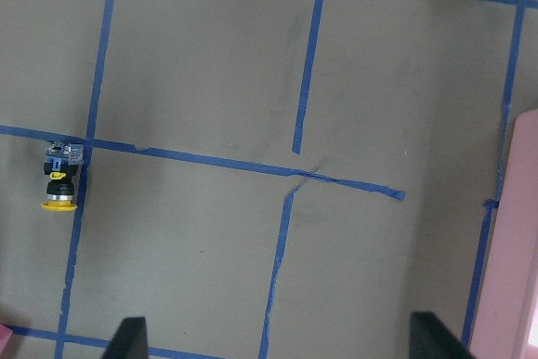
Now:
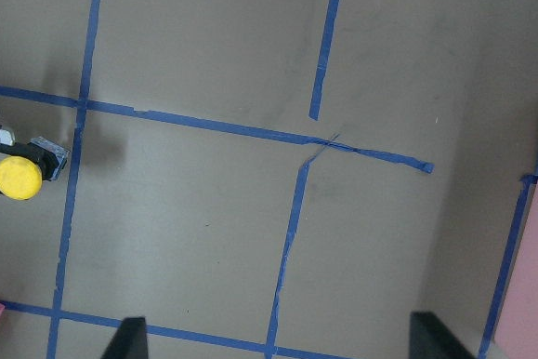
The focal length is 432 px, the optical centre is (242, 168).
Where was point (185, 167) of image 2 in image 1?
[181, 199]
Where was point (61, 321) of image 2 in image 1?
[66, 344]
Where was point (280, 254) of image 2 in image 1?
[268, 277]
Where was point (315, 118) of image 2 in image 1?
[297, 152]
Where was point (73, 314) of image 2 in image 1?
[77, 338]
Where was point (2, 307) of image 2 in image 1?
[10, 331]
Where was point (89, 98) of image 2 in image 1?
[95, 137]
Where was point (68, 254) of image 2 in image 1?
[73, 280]
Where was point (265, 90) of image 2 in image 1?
[252, 129]
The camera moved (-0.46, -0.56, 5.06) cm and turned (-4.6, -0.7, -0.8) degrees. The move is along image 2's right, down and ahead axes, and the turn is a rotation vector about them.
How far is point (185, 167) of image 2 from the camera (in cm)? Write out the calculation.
Match in image 1: (181, 199)
Lens distortion: small
With the camera's turn undone = (181, 199) rotated by (4.6, 0.7, 0.8) degrees = (186, 163)
Shift in y = 163 - 167 = -4 px, too small to triangulate
Depth ≈ 46.3 cm
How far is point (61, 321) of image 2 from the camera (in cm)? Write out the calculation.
Match in image 1: (66, 344)
Lens distortion: small
With the camera's turn undone = (66, 344) rotated by (4.6, 0.7, 0.8) degrees = (75, 302)
Shift in y = 302 - 321 = -19 px
Pixels from centre = 302 - 168 = 134 px
Depth = (focal length * move down - pixels from centre * move ahead) / shift = (432 * (-0.56) - 134 * 5.06) / (-19) = (-241.92 - 678.04) / (-19) = -919.96 / (-19) = 48.4 cm
